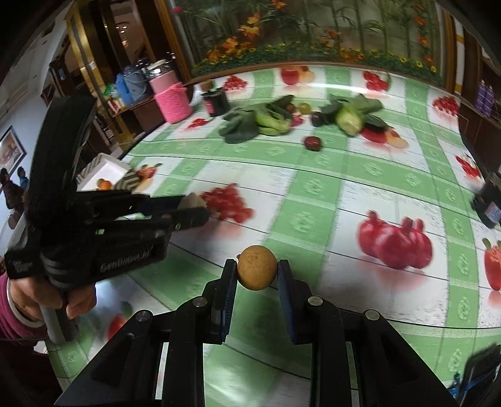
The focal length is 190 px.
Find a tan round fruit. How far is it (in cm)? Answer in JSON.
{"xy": [256, 260], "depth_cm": 11.2}
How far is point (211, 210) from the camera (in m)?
0.22
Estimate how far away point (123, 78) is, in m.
1.02
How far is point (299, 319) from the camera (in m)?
0.07
